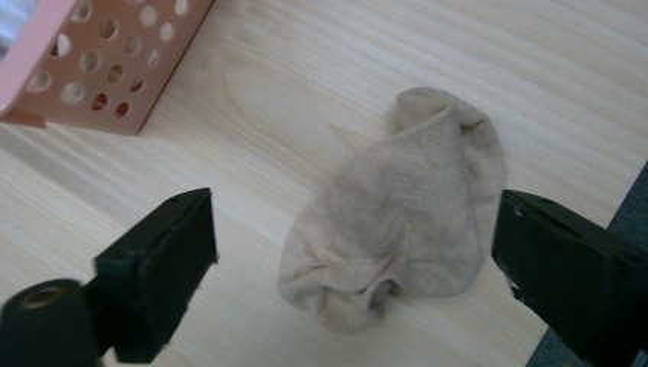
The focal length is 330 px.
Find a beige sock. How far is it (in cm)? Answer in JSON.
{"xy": [396, 227], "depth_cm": 16.3}
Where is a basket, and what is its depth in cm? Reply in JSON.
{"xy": [90, 60], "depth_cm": 13.2}
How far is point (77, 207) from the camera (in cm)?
19.1
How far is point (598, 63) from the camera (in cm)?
16.4
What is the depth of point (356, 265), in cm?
17.4
